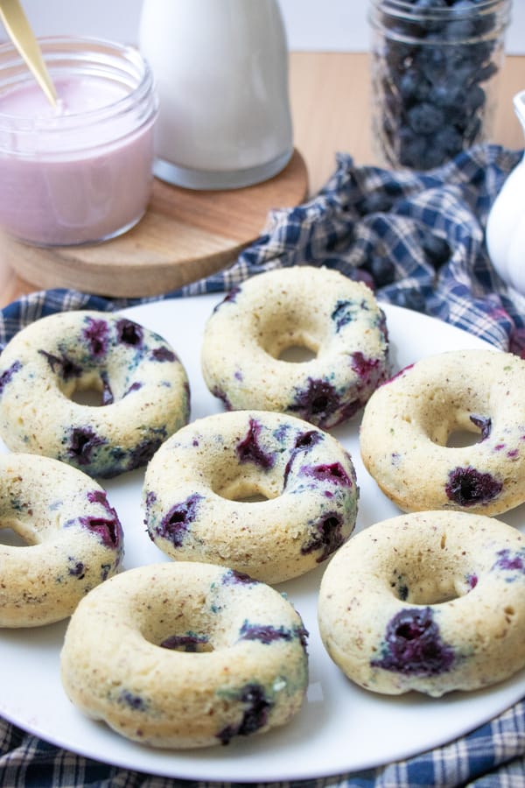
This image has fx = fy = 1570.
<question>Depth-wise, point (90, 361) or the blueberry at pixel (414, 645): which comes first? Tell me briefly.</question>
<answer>The blueberry at pixel (414, 645), it seems.</answer>
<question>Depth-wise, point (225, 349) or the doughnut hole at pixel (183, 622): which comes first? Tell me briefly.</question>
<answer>The doughnut hole at pixel (183, 622), it seems.</answer>
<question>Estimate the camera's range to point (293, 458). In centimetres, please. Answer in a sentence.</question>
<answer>Its depth is about 52.0 centimetres.</answer>
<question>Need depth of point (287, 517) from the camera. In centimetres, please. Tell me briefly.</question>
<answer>About 49.5 centimetres from the camera.</answer>
